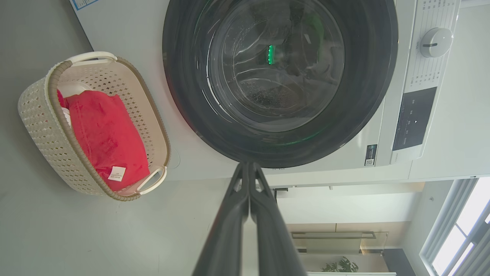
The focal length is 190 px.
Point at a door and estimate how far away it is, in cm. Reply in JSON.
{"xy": [279, 81], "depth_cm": 46.6}
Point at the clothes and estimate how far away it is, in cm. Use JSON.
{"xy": [103, 130], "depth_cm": 34.2}
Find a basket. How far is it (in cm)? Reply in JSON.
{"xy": [42, 115], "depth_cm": 26.7}
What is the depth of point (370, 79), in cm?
35.3
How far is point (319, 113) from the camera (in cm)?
44.0
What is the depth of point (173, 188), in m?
0.829
